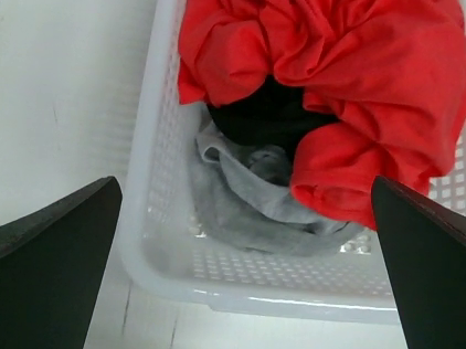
(1) How big is the sideways gap from the hand to the black garment near 271,117, and which way?
Solution: 18 mm right
(2) How far forward along the tool axis does the black garment near 271,117 sit relative to the gripper's fingertips?
Solution: about 143 mm
(3) how far ahead of the gripper tips is the white basket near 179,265 along its axis
Solution: about 30 mm
